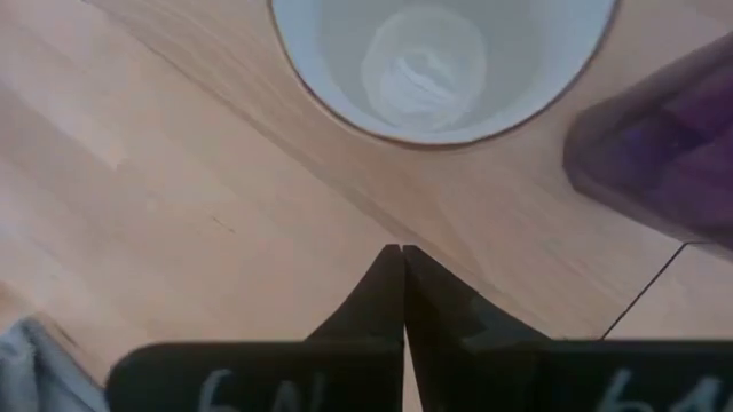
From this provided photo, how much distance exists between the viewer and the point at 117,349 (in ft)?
1.00

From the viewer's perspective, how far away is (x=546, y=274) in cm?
21.6

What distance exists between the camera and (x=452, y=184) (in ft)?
0.71

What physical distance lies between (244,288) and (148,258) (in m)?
0.08

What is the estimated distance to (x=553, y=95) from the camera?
0.21 m

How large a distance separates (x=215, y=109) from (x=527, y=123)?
215 mm

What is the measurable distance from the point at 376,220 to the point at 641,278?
6.50 inches

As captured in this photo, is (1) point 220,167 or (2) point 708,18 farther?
(1) point 220,167

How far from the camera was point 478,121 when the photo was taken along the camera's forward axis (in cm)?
21.3

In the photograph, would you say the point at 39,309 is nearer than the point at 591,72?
No

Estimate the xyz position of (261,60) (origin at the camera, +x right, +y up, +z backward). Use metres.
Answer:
(-0.062, 0.089, -0.223)

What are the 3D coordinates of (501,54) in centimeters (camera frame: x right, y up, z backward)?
(7.7, 8.6, -20.8)

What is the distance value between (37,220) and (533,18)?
0.40m

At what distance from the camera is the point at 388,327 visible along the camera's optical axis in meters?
0.06

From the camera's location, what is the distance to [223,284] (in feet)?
0.95

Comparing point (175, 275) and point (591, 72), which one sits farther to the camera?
point (175, 275)

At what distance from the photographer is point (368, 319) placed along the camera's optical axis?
6.4cm
